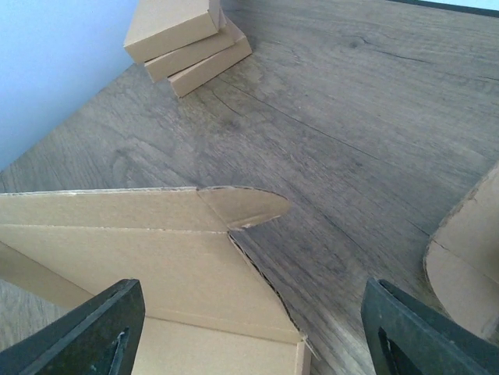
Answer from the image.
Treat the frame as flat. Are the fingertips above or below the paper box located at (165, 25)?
below

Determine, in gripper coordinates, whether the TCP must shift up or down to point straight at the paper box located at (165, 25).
up

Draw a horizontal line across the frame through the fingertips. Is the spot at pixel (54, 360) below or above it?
below

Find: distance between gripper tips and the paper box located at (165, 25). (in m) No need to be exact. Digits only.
0.41

